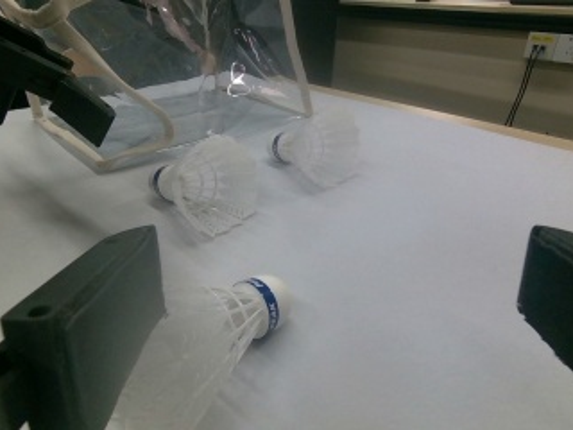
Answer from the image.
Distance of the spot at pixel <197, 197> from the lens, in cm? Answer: It's roughly 28.4 centimeters from the lens.
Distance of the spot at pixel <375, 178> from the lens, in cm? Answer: Looks like 31.8 centimeters.
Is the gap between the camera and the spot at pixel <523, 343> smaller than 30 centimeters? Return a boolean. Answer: true
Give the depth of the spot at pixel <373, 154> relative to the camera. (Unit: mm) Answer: That's 359 millimeters.
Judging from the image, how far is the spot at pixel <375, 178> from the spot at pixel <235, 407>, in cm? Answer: My estimate is 21.8 centimeters.
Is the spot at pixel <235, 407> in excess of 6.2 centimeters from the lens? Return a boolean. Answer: true
